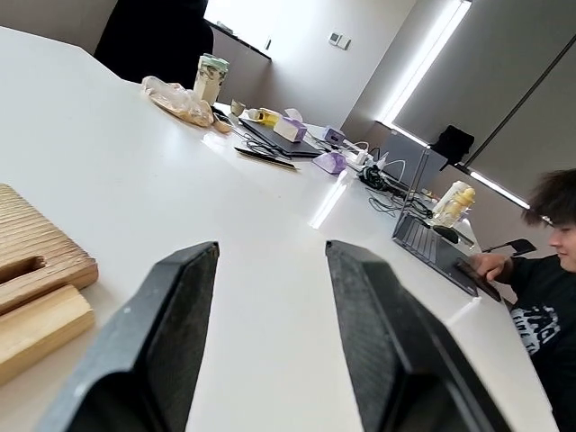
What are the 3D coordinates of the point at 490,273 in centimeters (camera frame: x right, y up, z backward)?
(58.1, -11.7, -76.8)

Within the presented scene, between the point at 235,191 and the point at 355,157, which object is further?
the point at 355,157

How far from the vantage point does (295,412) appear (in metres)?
0.234

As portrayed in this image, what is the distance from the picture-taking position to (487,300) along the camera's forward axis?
66.0cm

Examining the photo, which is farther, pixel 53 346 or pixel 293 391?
pixel 293 391

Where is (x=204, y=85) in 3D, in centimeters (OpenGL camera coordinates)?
(-23.2, 43.1, -81.2)

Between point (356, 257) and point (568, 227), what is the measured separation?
0.801m

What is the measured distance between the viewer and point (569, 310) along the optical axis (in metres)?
0.599

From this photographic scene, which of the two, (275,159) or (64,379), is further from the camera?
(275,159)

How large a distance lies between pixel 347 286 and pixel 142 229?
0.309 metres

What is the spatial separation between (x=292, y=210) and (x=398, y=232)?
0.331 m

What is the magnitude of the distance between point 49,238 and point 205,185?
0.271 m

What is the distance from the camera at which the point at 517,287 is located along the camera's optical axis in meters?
0.784

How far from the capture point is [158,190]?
15.86 inches

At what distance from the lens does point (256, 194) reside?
54.1cm

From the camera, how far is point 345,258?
8.2cm

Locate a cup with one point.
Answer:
[212, 80]

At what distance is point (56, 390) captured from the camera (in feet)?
0.565
